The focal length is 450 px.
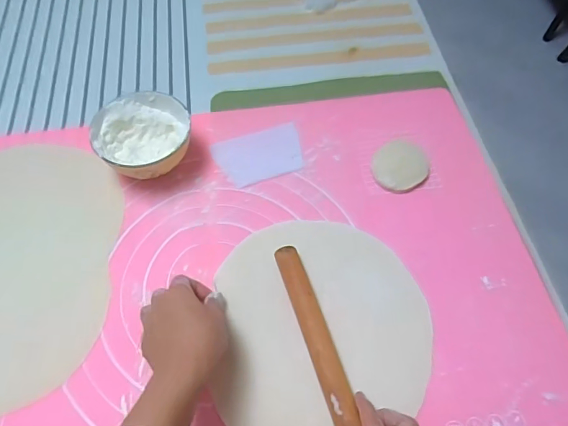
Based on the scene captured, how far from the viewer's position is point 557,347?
447 mm

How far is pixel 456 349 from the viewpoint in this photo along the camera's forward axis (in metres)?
0.450

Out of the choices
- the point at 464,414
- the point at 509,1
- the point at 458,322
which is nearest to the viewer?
the point at 464,414

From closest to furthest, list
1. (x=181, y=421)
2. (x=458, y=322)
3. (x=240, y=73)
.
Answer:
1. (x=181, y=421)
2. (x=458, y=322)
3. (x=240, y=73)

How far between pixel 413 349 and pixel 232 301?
0.193 meters

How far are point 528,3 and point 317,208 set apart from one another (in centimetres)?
124.6

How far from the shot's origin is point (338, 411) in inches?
15.76

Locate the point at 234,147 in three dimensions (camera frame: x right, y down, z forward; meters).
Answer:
(-0.066, -0.087, 0.589)

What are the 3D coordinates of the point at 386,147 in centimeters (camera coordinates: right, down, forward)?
(12.8, -8.1, 55.5)

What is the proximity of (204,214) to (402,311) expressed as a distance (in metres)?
0.252

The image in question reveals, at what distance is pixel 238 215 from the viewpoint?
1.764 ft

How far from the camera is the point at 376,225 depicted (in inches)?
20.71

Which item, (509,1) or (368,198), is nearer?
(368,198)

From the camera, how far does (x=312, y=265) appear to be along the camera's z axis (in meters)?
0.497

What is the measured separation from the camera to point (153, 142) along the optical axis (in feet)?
1.866

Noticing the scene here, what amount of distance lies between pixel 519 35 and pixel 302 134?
110.5 centimetres

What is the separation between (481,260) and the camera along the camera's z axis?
1.646 feet

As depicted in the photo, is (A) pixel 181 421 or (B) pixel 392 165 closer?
(A) pixel 181 421

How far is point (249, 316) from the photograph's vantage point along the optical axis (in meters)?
0.474

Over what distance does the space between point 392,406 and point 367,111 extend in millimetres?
376

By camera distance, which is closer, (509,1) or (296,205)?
(296,205)

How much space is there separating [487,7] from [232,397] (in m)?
1.440

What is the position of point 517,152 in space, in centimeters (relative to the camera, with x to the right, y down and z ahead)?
(62.2, -16.0, 118.5)
